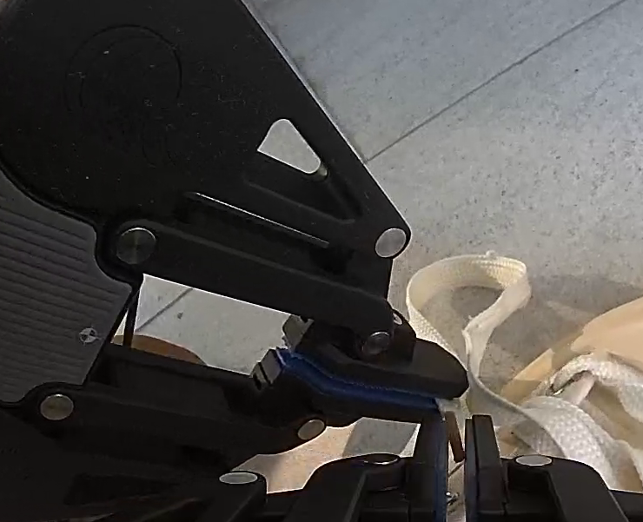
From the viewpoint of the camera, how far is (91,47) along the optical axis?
0.239 feet

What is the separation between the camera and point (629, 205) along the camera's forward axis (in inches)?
10.60

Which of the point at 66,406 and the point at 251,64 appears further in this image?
the point at 66,406

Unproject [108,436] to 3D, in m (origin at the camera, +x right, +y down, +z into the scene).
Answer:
(-0.042, 0.032, 0.116)

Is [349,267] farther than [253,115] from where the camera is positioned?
Yes

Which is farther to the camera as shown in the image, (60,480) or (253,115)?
(60,480)

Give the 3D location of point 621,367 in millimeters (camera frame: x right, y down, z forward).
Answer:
(83, 30, 165)

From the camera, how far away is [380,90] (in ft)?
1.288

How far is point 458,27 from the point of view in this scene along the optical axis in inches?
15.50

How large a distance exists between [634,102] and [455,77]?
110mm

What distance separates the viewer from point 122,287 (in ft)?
0.318

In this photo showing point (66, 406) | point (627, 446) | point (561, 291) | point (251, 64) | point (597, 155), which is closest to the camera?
point (251, 64)

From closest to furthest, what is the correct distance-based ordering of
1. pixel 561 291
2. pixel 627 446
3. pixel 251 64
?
pixel 251 64 < pixel 627 446 < pixel 561 291

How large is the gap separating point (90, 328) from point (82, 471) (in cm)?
3.6

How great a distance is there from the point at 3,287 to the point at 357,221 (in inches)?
2.24

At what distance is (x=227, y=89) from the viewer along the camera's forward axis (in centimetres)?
8.3

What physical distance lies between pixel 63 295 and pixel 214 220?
2.6 cm

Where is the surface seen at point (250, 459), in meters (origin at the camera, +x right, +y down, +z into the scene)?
(-0.016, 0.042, 0.135)

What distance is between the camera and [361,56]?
1.381ft

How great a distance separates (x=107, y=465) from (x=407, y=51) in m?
0.347

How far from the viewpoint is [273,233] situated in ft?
0.336

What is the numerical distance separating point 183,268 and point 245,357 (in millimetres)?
242

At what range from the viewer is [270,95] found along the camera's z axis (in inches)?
3.38
